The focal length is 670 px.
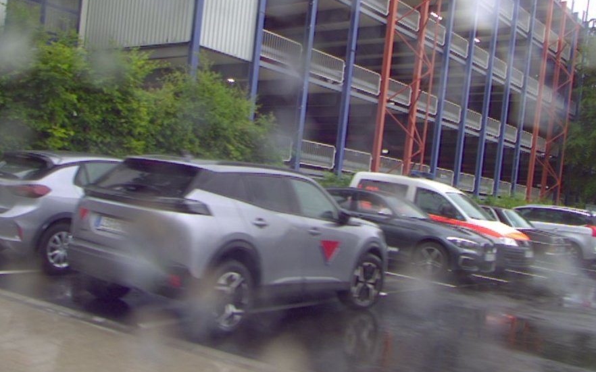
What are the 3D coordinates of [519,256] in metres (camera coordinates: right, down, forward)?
(4.49, 1.40, 14.19)

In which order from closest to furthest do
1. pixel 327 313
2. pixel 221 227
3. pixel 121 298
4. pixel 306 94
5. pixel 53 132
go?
1. pixel 221 227
2. pixel 121 298
3. pixel 327 313
4. pixel 53 132
5. pixel 306 94

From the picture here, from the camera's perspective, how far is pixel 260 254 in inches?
246

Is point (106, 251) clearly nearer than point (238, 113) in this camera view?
Yes

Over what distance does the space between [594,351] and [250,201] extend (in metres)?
4.04

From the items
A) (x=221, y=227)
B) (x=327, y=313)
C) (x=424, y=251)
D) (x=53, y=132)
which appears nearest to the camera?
(x=221, y=227)

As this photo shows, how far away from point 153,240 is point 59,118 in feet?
20.9

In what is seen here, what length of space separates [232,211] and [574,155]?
39.3 m

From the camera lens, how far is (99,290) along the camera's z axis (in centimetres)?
653

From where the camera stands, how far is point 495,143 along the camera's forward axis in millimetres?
37393

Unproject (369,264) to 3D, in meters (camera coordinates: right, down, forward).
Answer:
(0.83, 0.90, 8.00)

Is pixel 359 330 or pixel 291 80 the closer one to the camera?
pixel 359 330

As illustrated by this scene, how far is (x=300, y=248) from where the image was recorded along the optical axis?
6.85 m

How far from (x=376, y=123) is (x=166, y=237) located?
24.8 metres

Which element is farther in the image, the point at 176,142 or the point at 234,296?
the point at 176,142

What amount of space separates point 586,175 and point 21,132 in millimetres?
38747

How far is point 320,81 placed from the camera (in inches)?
923

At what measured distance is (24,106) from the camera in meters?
10.9

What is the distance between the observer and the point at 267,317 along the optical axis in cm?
708

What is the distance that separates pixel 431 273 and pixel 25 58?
786cm

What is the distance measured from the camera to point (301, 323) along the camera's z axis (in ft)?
23.1

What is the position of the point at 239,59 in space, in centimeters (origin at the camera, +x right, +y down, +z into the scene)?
(-179, -366, 1999)

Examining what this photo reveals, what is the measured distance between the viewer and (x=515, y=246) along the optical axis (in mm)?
14341
